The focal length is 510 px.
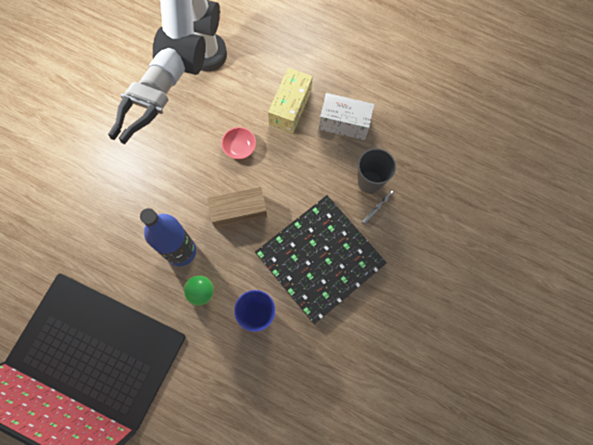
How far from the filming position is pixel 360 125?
1.244m

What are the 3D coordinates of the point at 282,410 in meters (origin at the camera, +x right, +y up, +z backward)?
(-0.032, -0.416, -1.136)

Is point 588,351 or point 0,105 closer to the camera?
point 588,351

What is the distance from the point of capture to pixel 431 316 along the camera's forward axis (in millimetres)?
1197

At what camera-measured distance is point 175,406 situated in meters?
1.134

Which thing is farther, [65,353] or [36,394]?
[65,353]

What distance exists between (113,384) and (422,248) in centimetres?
77.4

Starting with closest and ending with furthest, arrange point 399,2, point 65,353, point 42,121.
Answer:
point 65,353, point 42,121, point 399,2

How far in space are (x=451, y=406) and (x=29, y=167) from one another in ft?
3.802

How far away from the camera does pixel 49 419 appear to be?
1.005m

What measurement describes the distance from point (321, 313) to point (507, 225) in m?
0.509

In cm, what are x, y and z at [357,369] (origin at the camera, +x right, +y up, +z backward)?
(13.8, -33.3, -116.2)

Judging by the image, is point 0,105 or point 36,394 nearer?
point 36,394

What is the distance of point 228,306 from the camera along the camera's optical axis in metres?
1.194

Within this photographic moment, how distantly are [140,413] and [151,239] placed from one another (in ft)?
1.310

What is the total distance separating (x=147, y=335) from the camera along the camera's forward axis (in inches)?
45.73

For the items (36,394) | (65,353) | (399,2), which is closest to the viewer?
(36,394)

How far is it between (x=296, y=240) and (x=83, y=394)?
58.1 cm

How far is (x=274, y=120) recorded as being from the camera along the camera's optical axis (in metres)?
1.280

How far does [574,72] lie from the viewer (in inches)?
54.22

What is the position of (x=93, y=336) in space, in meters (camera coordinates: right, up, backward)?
(-0.460, -0.257, -1.159)

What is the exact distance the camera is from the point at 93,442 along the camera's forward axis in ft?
3.265

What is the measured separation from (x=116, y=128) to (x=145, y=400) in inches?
23.37
